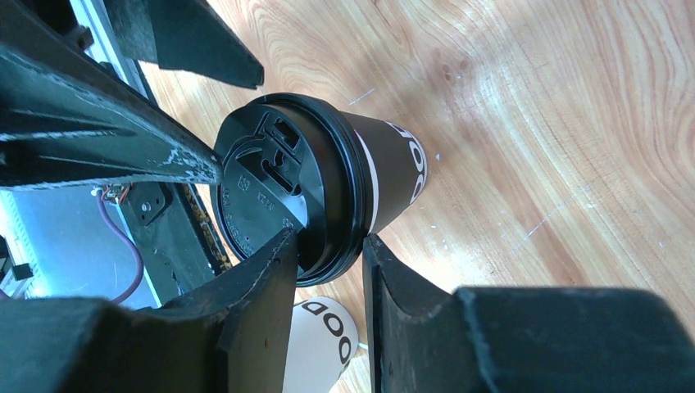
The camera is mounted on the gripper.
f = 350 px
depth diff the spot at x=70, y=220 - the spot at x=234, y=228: 38.7 cm
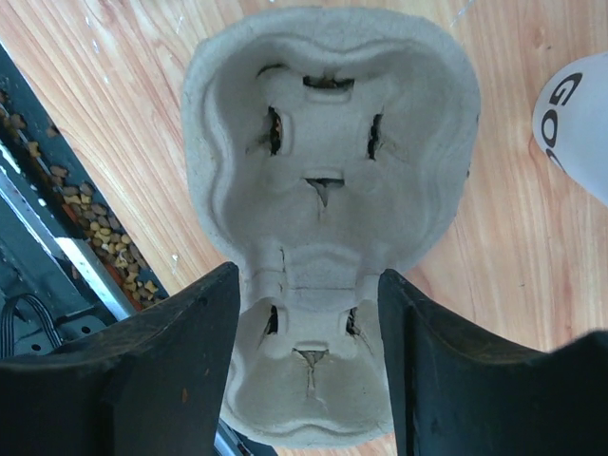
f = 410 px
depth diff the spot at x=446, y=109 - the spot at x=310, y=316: -9.4 cm
